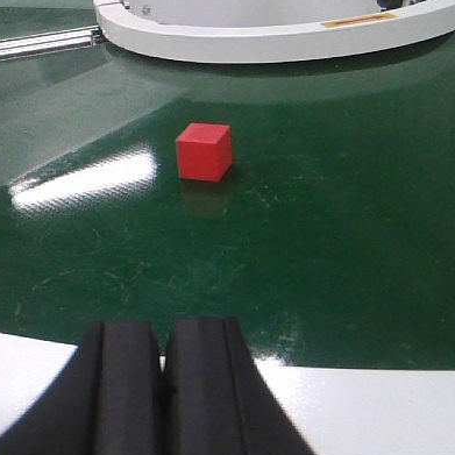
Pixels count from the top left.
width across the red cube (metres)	0.049
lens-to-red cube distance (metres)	0.453
